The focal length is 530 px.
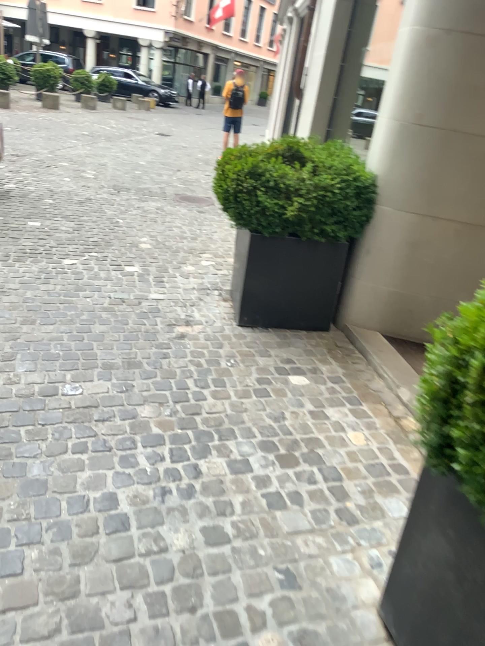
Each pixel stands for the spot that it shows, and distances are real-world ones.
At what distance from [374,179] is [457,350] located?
2.27 m

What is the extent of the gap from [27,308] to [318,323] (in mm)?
1778

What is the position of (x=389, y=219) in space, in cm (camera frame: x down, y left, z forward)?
(-57, -87, 314)

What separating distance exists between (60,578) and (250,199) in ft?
7.04

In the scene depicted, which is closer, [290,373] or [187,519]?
[187,519]

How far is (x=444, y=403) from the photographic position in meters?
1.07

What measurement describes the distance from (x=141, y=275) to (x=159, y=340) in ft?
3.55

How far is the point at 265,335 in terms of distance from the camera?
10.8 ft

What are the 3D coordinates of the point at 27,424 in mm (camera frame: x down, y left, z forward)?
(438, 866, 2164)

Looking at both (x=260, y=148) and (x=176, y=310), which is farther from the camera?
(x=176, y=310)

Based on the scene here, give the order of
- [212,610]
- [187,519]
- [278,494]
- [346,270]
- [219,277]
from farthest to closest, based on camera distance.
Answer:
1. [219,277]
2. [346,270]
3. [278,494]
4. [187,519]
5. [212,610]

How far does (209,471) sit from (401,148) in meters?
2.09

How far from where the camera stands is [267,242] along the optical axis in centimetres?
321

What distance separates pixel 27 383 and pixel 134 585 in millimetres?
1215

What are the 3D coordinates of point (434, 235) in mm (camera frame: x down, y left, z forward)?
(-470, -1115, 3090)

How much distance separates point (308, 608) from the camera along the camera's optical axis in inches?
59.8

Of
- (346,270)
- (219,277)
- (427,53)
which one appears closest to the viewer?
(427,53)

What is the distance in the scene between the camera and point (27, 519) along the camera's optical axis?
1699 mm

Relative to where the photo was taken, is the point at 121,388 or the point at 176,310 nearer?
the point at 121,388

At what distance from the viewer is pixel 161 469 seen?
2.01m

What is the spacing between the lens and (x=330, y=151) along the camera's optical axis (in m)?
3.17

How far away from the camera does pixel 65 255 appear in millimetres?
4164

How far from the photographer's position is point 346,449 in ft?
7.41
